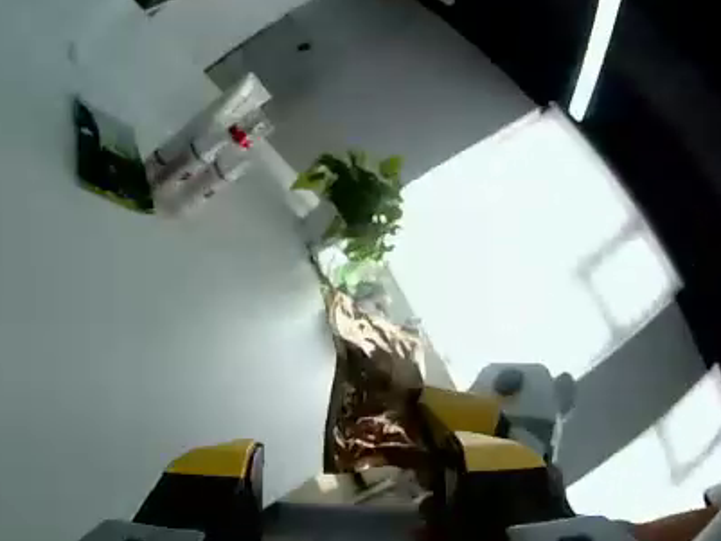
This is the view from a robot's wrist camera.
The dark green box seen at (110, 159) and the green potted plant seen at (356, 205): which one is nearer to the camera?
the dark green box
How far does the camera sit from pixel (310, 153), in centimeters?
approximately 285 centimeters
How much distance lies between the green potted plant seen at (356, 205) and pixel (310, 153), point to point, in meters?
approximately 1.90 meters
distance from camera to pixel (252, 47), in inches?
approximately 126 inches
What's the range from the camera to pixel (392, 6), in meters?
approximately 3.06 meters
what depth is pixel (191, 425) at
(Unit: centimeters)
approximately 27 centimeters
